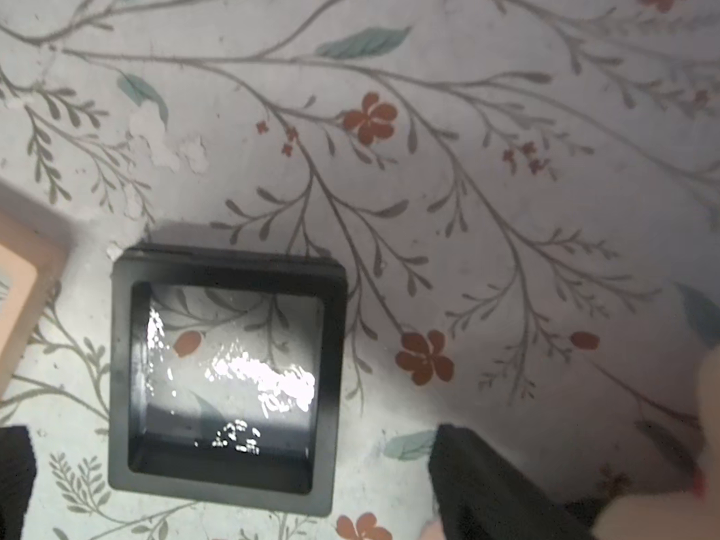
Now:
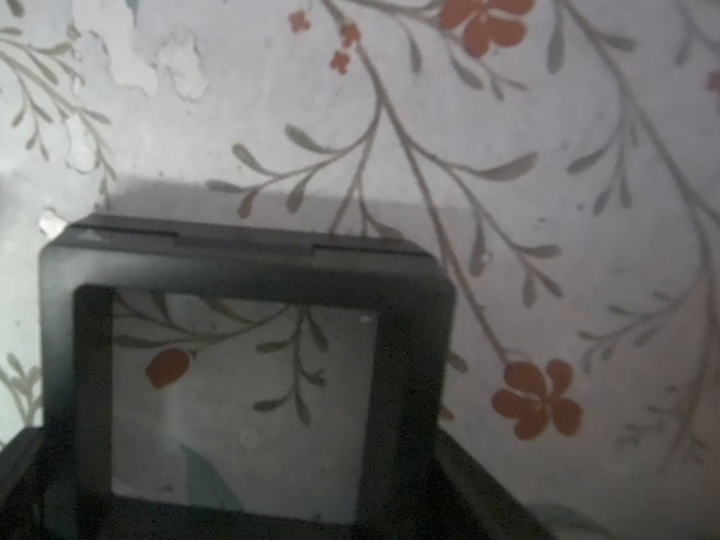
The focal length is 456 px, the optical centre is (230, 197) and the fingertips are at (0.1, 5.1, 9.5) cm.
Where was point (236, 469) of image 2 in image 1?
[233, 411]
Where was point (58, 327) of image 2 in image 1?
[121, 309]
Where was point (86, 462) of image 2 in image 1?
[136, 403]
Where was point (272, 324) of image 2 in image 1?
[253, 312]
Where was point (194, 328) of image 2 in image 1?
[204, 316]
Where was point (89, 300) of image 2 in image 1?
[138, 296]
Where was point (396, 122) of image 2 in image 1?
[322, 184]
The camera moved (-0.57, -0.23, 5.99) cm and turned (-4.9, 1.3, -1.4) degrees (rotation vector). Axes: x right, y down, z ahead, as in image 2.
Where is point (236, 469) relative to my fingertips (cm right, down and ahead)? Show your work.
In image 1: (233, 411)
Lens distortion: small
Corrected for the turn = (233, 411) rotated by (4.9, -1.3, 1.4) degrees = (218, 365)
Parallax in y = 365 - 469 = -104 px
Pixels from centre = 365 - 197 = 168 px
Depth = (focal length * move down - pixels from centre * move ahead) / parallax = (456 * (-0.23) - 168 * 5.99) / (-104) = (-104.88 - 1006.32) / (-104) = -1111.2 / (-104) = 10.7 cm
Right of the camera ≈ 0.1 cm
Down from the camera ≈ 5.9 cm
From the fingertips = (right, down, depth) - fingertips = (0.1, 5.9, 10.7) - (0.1, 5.1, 9.5) = (0.0, 0.8, 1.2) cm
Is that point where the fingertips would close? maybe
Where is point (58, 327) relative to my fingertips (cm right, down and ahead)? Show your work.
In image 1: (121, 309)
Lens distortion: small
Corrected for the turn = (121, 309) rotated by (4.9, -1.3, 1.4) degrees = (110, 266)
Parallax in y = 266 - 327 = -61 px
Pixels from centre = 266 - 197 = 69 px
Depth = (focal length * move down - pixels from centre * move ahead) / parallax = (456 * (-0.23) - 69 * 5.99) / (-61) = (-104.88 - 413.31) / (-61) = -518.19 / (-61) = 8.5 cm
Right of the camera = (x - centre x) * depth / focal length = (58 - 230) * 8.5 / 456 = -3.2 cm
Down from the camera = (y - centre y) * depth / focal length = (327 - 197) * 8.5 / 456 = 2.4 cm
From the fingertips = (right, down, depth) - fingertips = (-3.2, 2.4, 8.5) - (0.1, 5.1, 9.5) = (-3.3, -2.7, -1.0) cm
Is that point where the fingertips would close? no
